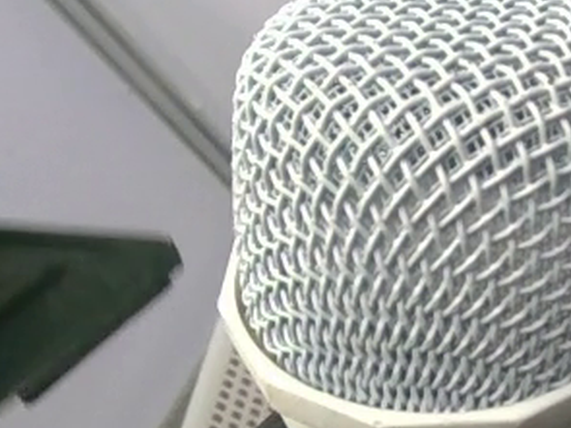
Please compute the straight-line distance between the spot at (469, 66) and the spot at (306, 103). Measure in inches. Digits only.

0.6

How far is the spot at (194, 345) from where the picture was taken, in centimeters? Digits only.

97.5

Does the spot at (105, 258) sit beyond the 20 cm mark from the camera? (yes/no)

Yes

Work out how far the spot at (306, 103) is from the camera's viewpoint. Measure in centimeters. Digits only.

7.9

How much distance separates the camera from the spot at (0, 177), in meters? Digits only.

0.858

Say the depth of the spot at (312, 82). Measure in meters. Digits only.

0.080

